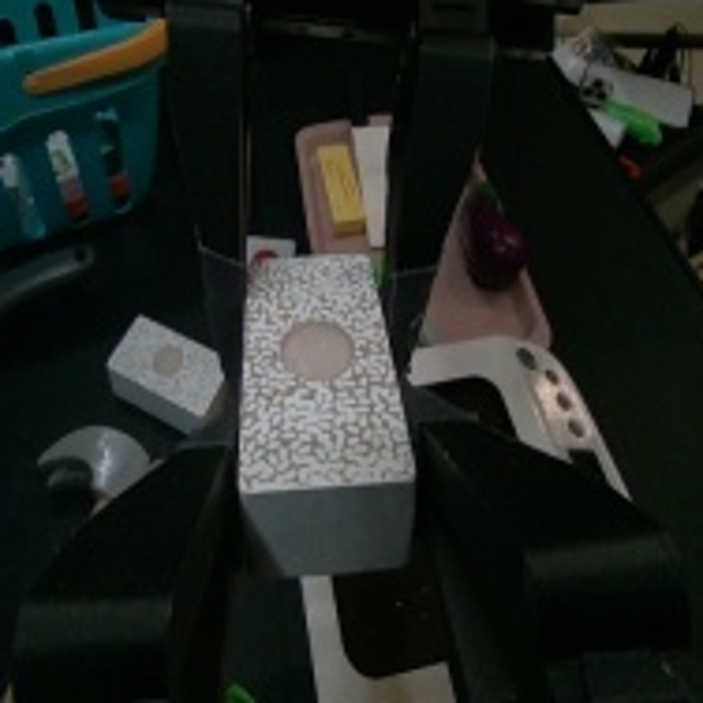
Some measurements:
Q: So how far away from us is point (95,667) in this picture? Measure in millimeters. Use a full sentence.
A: The distance from the camera to point (95,667) comes out to 68 mm.
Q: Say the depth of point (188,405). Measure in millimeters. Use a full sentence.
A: Point (188,405) sits 372 mm from the camera.
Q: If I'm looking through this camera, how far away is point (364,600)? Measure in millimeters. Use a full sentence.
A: Along the camera's viewing axis, point (364,600) is 297 mm out.
